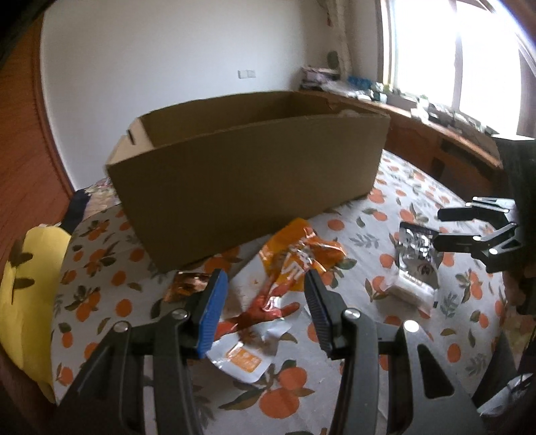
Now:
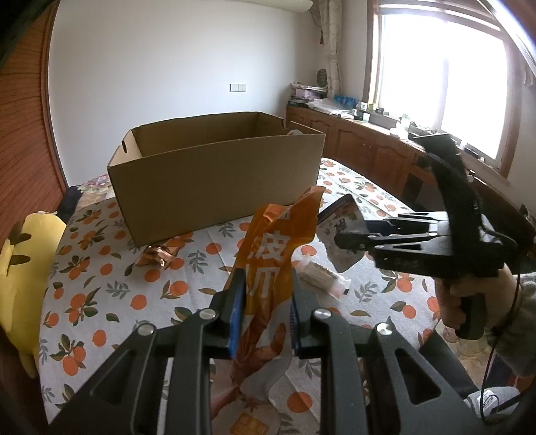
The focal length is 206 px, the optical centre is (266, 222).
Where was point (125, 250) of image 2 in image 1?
[146, 278]
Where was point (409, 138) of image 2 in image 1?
[429, 120]
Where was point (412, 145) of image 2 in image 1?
[434, 127]
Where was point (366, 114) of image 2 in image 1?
[383, 96]
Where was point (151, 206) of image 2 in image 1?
[179, 219]
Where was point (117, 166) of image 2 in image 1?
[120, 163]
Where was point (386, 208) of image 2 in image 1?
[441, 201]
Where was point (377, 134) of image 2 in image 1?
[396, 115]
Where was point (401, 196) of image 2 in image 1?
hidden
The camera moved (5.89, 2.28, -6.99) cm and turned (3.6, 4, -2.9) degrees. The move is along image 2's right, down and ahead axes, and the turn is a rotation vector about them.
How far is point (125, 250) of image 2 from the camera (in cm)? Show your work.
Match in image 1: (146, 278)
Lens distortion: too large to triangulate
Depth ~ 23.8 cm
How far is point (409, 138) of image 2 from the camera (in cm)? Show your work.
Match in image 1: (429, 120)
Lens distortion: too large to triangulate
Depth ~ 119.2 cm
